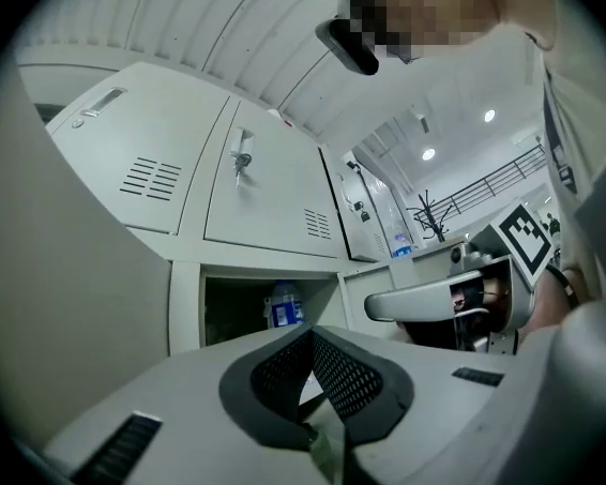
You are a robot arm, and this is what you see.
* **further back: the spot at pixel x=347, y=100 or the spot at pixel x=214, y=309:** The spot at pixel x=347, y=100
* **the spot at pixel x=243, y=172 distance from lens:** 10.2 inches
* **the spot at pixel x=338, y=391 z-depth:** 2.7 inches
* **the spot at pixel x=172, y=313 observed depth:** 5.1 inches
